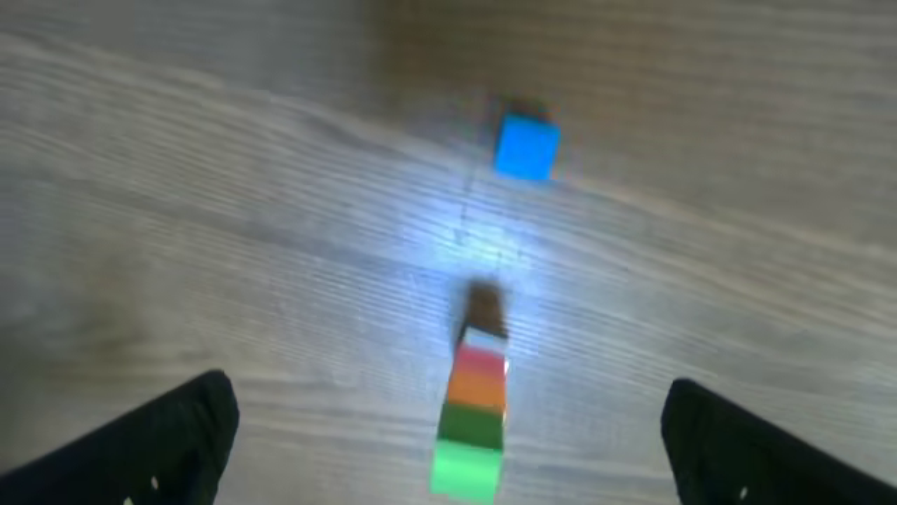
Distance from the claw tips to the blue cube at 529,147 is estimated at 14 centimeters.
